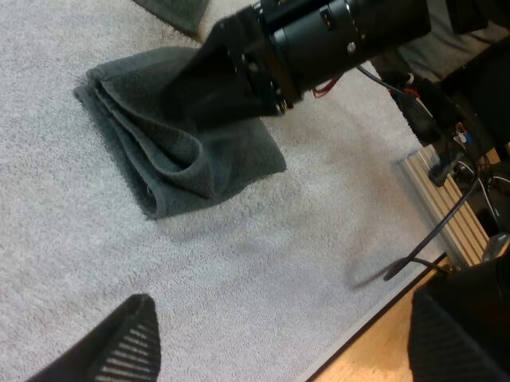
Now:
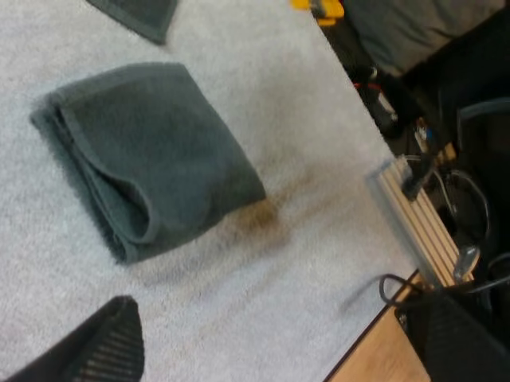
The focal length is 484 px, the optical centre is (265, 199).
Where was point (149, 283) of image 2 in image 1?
[176, 240]
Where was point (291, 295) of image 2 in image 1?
[311, 264]
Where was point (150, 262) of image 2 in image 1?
[177, 221]
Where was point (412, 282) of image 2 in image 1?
[438, 264]
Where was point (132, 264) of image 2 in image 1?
[161, 221]
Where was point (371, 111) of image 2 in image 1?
[405, 111]
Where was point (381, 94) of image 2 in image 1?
[418, 98]
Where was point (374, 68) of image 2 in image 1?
[410, 74]
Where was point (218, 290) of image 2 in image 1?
[240, 252]
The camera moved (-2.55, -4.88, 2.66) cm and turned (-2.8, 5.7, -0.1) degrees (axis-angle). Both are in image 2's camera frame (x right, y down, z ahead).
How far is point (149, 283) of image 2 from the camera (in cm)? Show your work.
Match in image 1: (176, 240)
Lens distortion: small
With the camera's turn undone = (176, 240) rotated by (2.8, -5.7, 0.1) degrees = (125, 217)
Shift in y = 217 - 283 = -66 px
Pixels from centre = 217 - 199 = 18 px
Depth = (focal length * move down - pixels from centre * move ahead) / shift = (484 * (-4.88) - 18 * 2.66) / (-66) = (-2361.92 - 47.88) / (-66) = -2409.8 / (-66) = 36.5 cm
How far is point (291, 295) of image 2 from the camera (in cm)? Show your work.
Match in image 1: (311, 264)
Lens distortion: small
With the camera's turn undone = (311, 264) rotated by (2.8, -5.7, 0.1) degrees = (262, 240)
Shift in y = 240 - 295 = -55 px
Pixels from centre = 240 - 199 = 41 px
Depth = (focal length * move down - pixels from centre * move ahead) / shift = (484 * (-4.88) - 41 * 2.66) / (-55) = (-2361.92 - 109.06) / (-55) = -2470.98 / (-55) = 44.9 cm
